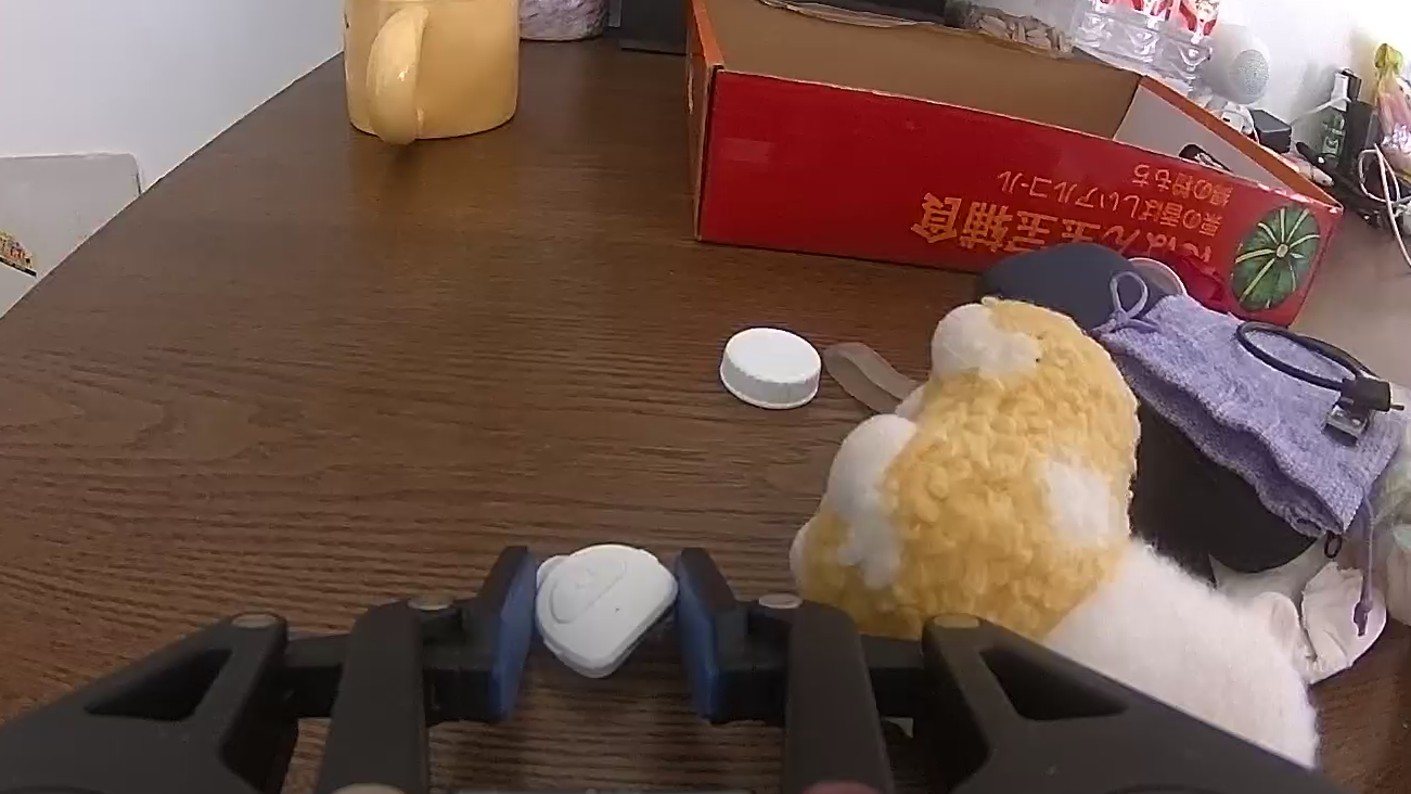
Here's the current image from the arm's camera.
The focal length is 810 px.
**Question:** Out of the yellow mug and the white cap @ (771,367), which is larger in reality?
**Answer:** yellow mug

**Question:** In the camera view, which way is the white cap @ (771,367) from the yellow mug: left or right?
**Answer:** right

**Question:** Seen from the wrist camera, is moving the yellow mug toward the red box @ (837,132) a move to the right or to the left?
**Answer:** right

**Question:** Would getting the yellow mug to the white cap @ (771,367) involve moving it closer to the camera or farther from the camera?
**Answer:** closer

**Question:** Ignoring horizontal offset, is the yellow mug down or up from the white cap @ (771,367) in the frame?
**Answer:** up

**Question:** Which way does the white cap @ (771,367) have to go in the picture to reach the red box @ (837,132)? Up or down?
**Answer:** up

